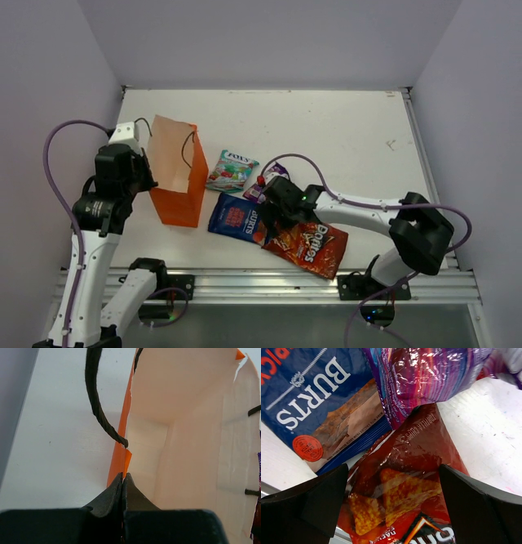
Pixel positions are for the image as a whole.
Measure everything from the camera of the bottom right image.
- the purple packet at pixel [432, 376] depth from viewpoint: 98 mm
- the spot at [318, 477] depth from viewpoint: 108 mm
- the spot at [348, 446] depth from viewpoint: 168 mm
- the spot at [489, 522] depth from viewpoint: 70 mm
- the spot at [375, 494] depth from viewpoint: 143 mm
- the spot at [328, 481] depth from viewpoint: 105 mm
